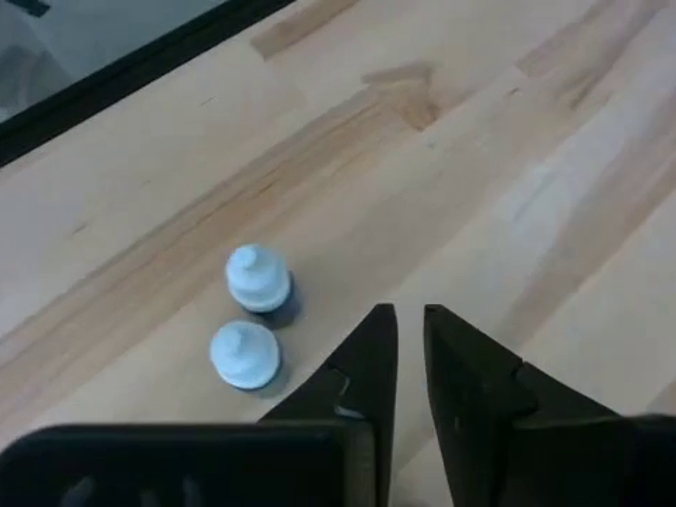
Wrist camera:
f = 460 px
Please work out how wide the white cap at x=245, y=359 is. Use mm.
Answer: Approx. 19mm
